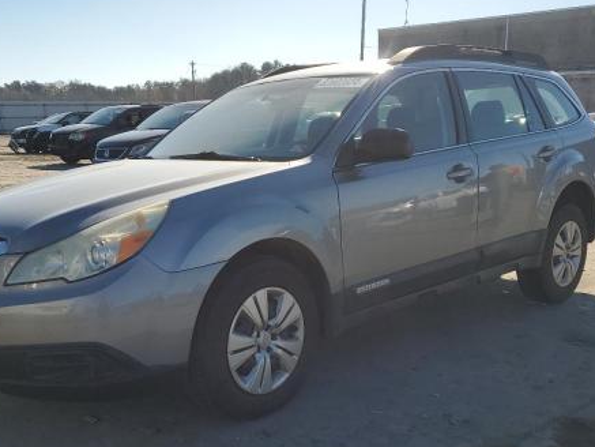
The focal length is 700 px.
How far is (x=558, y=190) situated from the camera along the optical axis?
18.0 feet

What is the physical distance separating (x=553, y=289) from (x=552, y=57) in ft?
156

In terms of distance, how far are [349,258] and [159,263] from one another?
1.20 m

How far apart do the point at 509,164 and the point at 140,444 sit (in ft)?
10.3

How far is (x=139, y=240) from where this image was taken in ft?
10.2

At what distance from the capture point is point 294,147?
13.2 ft

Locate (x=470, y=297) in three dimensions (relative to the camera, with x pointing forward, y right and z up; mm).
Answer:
(6011, 1458, -630)

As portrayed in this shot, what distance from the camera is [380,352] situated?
462cm

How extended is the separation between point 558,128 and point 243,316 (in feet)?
11.2

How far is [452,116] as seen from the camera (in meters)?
4.71

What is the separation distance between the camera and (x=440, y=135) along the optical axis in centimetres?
458

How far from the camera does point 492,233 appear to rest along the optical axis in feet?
16.0

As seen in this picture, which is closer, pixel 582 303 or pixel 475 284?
pixel 475 284

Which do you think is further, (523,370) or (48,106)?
(48,106)

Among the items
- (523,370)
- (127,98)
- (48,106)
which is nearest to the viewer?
(523,370)

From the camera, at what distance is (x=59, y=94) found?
76.3m

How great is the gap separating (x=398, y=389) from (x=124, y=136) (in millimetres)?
10478

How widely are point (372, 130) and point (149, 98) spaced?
72.9m

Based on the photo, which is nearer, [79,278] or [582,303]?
[79,278]

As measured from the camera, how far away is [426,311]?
18.3 ft

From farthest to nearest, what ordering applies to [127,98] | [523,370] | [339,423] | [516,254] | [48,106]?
[127,98] > [48,106] > [516,254] > [523,370] > [339,423]

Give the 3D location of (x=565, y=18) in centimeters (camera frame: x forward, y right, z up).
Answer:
(4853, 1773, 1353)

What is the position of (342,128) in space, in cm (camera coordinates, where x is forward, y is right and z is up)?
(401, 25, 53)
